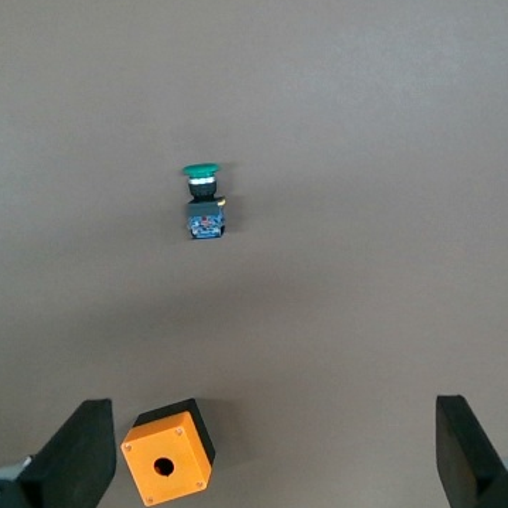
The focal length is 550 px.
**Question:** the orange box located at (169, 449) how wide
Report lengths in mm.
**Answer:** 90 mm

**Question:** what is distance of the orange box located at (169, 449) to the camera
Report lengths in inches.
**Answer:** 23.1 in

